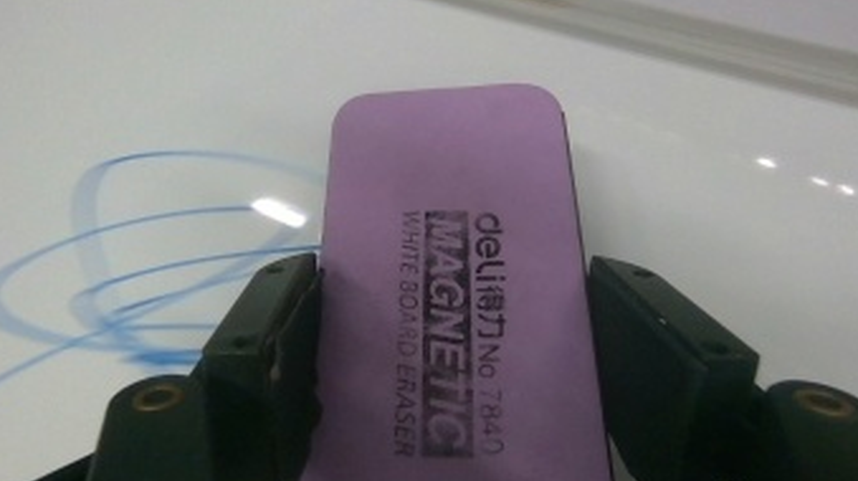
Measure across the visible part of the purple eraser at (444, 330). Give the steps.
Physical size ~ 4.1 cm
Edge pixels: (322, 330), (588, 330)
Size in pixels = 588 - 322 = 266 px
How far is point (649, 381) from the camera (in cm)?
7.3
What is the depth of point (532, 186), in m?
0.094
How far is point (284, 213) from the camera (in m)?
0.146
